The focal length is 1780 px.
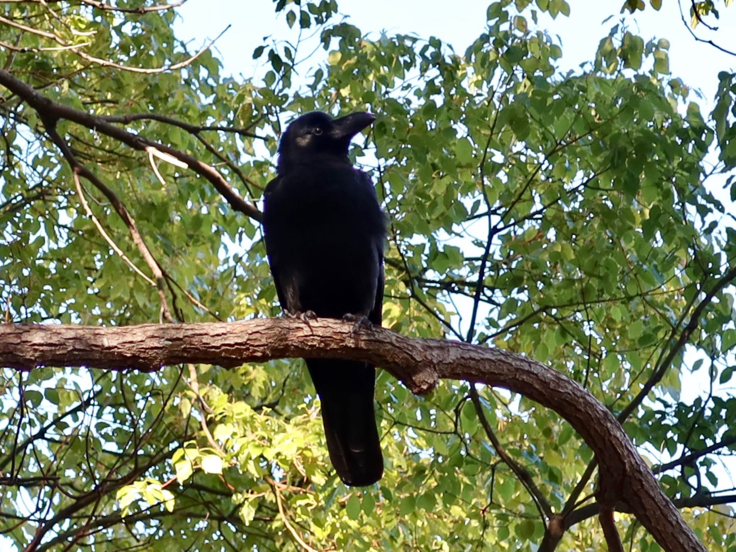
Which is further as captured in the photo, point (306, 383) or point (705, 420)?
point (306, 383)

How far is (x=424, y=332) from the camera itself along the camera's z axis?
10457 millimetres

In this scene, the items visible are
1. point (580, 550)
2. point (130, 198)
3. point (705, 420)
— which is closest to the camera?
point (705, 420)

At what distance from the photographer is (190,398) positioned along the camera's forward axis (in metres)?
10.9

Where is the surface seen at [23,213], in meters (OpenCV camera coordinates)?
(-2.26, -0.41, 11.66)

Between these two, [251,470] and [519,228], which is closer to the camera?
[251,470]

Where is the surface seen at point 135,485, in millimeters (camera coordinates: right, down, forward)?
(-1149, 1034, 8787)

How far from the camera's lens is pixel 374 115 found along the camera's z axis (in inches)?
380

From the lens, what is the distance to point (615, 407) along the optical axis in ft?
37.5

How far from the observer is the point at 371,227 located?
900 cm

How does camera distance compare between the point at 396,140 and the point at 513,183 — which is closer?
the point at 396,140

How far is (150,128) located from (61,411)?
268 cm

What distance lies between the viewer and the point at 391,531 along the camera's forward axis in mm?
12041

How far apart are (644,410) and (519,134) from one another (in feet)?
6.21

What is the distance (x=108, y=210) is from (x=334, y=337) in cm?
574

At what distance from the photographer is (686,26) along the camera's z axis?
6.64 metres

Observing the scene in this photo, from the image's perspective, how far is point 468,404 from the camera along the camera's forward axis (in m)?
9.46

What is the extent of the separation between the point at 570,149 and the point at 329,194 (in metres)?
2.26

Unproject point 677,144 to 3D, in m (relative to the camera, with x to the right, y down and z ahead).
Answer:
(1.61, -0.69, 9.32)

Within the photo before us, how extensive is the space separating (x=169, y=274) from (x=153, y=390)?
184cm

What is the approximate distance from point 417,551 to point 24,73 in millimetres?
4078

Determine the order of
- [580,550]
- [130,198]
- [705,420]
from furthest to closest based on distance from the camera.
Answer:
[580,550] > [130,198] > [705,420]

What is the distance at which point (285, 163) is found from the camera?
9.61 m
